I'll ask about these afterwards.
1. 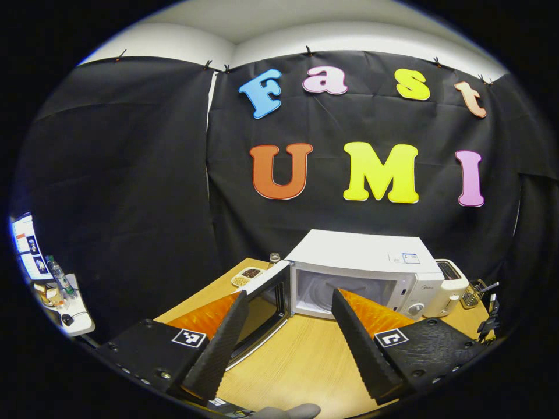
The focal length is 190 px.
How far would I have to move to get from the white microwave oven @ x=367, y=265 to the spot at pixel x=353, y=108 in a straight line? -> Straight line: 728 mm.
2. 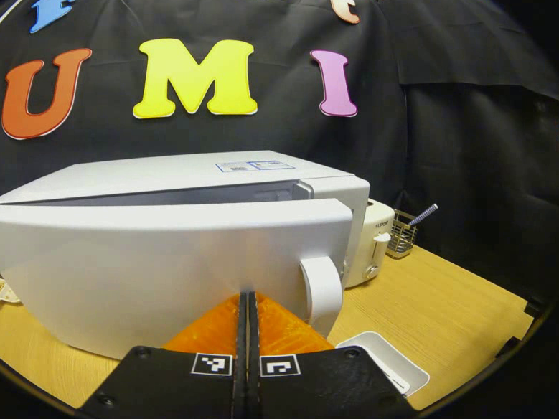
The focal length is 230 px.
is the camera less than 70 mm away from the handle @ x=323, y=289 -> no
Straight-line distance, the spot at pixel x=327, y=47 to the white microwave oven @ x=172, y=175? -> About 810 mm.
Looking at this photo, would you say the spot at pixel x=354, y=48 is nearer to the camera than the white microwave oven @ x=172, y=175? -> no
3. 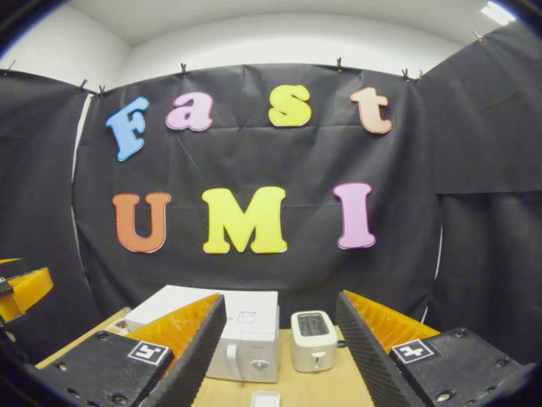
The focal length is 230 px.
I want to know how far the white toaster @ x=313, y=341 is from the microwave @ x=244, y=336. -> About 215 mm.
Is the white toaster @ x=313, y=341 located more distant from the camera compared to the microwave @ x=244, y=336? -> yes
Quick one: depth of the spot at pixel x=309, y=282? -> 888 mm from the camera.
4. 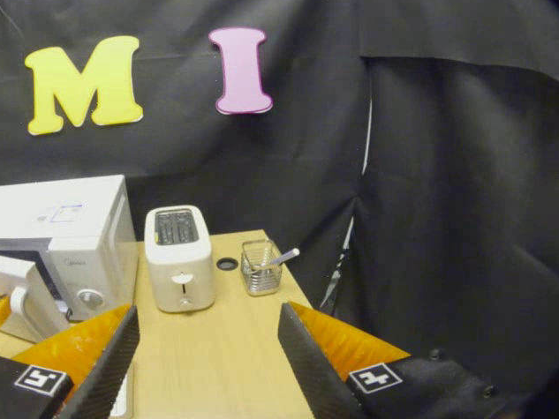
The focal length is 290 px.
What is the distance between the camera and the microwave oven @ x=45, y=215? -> 370 mm.
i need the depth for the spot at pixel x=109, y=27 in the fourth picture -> The camera is 544 mm from the spot at pixel x=109, y=27 in the fourth picture.
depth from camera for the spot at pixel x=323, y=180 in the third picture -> It's about 926 mm away.
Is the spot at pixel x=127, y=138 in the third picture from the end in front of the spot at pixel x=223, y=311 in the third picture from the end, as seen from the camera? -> no
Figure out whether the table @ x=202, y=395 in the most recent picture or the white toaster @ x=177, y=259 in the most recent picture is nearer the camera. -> The nearer one is the table.
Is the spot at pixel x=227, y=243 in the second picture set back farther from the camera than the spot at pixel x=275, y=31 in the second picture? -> no
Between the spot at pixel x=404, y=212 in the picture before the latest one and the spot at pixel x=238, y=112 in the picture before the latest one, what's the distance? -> The distance is about 916 mm.
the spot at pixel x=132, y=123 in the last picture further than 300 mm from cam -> yes
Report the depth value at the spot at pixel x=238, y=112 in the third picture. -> Looks like 950 mm.
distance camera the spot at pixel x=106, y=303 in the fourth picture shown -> Its depth is about 380 mm.
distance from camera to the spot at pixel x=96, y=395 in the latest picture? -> About 60 mm.
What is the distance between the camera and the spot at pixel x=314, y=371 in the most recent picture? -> I'd say 92 mm.
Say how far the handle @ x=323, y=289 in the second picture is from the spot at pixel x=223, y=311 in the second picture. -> Just about 58 mm.
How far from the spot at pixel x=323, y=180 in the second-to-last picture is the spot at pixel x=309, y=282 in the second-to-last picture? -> It's about 497 mm.
